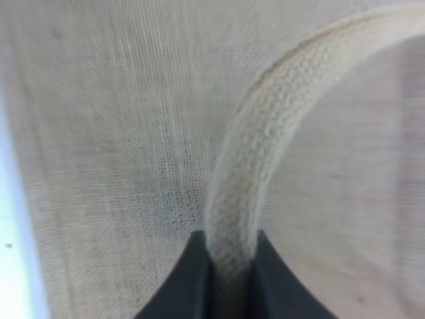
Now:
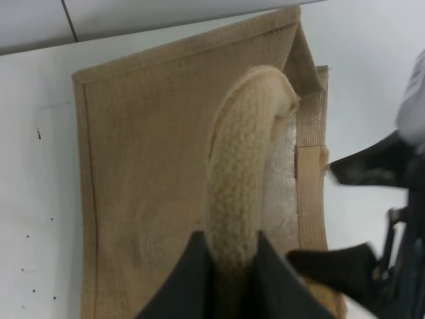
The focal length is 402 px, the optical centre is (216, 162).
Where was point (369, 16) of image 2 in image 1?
out of view
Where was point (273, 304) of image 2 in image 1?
on the gripper
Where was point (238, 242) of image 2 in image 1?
moved
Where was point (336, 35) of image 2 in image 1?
out of view
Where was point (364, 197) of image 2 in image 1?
out of view
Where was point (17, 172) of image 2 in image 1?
out of view
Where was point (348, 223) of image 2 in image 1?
out of view
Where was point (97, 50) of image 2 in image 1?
out of view
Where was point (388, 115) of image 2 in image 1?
out of view
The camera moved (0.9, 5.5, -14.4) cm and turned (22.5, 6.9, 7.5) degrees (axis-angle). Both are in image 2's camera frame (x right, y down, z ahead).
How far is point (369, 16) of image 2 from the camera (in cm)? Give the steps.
Same point in image 1: out of view, so can't triangulate
Depth ≈ 43.5 cm
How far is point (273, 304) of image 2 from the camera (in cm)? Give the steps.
Same point in image 1: it moves with the camera, so can't triangulate
Depth ≈ 8.2 cm
